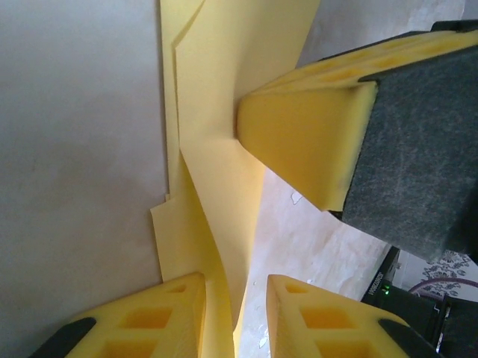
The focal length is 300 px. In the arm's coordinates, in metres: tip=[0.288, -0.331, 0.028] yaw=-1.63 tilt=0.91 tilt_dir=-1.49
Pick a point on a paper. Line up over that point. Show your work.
Paper: pixel (234, 45)
Where the gripper would land: (213, 276)
Offset right in the picture ~ 0.011 m
Offset up in the picture ~ 0.073 m
Picture right, in the arm's axes = (cos(yaw), sin(yaw)) = (cos(-1.63), sin(-1.63)) = (-0.059, -0.998)
Picture up, in the arm's axes = (-sin(yaw), cos(yaw)) = (0.998, -0.059)
Move = offset right * picture right + offset up * picture up = 0.011 * (-0.059, -0.998) + 0.073 * (0.998, -0.059) = (0.072, -0.015) m
New position = tip + move = (0.288, -0.331) + (0.072, -0.015) = (0.360, -0.346) m
Length of the move = sqrt(0.072**2 + (-0.015)**2) = 0.074 m
Lined up before the move (within 0.02 m)? 0.074 >= 0.02, so no
